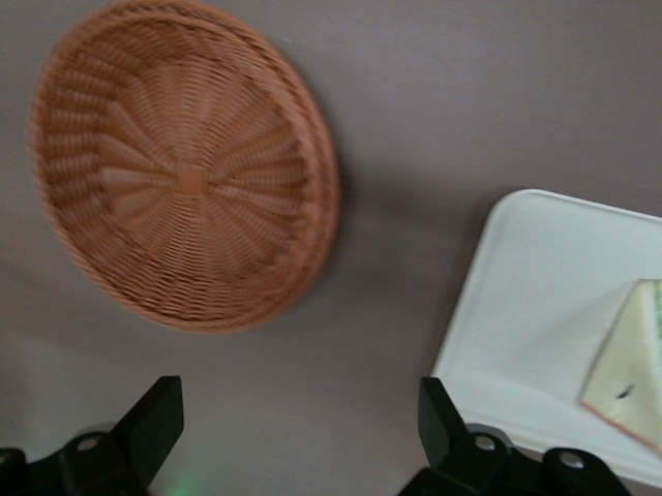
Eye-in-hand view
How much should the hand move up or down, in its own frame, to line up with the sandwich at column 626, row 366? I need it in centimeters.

down: 8.8 centimeters

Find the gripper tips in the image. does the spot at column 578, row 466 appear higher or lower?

lower

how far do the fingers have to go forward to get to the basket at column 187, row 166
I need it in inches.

9.6 inches

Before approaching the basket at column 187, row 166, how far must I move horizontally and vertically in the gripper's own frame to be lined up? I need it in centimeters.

left: 12.8 centimeters / up: 9.7 centimeters

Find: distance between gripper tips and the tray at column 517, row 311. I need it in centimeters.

29.1 centimeters

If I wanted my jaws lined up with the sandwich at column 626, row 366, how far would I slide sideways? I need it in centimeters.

right: 28.8 centimeters

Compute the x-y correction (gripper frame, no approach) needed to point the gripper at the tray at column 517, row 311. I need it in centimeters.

right: 19.0 centimeters / down: 4.0 centimeters

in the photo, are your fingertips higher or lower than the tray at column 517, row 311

lower

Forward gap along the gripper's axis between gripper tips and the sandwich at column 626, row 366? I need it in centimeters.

19.7 centimeters

